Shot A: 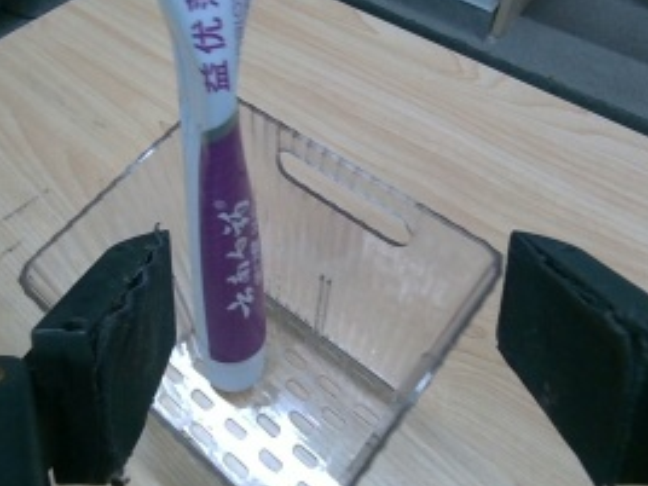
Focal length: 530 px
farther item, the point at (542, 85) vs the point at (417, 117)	The point at (542, 85).
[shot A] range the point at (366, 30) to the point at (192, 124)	11.3 inches.
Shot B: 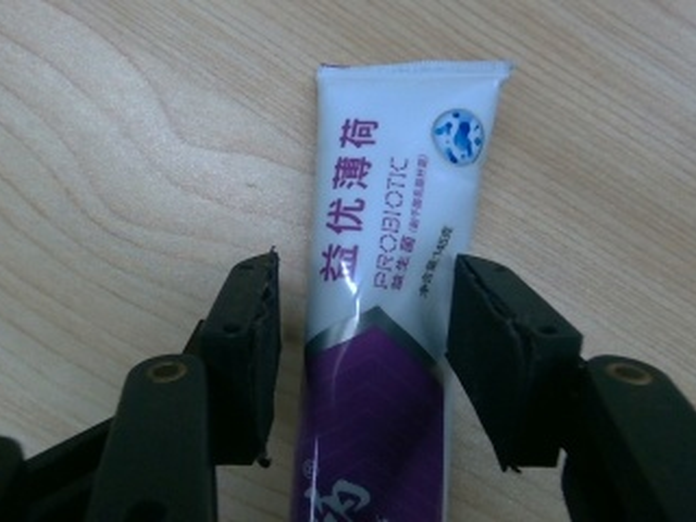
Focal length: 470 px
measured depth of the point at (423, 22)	5.1 inches.
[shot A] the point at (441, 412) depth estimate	9.4 inches.
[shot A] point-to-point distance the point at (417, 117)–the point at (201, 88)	9.1 inches.
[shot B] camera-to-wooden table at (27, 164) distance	4.5 inches.
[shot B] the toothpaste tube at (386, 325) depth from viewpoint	3.9 inches.
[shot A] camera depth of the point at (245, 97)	13.6 inches.
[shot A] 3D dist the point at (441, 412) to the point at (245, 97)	9.0 inches.
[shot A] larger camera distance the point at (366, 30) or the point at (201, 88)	The point at (366, 30).
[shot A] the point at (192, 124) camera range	5.7 inches.
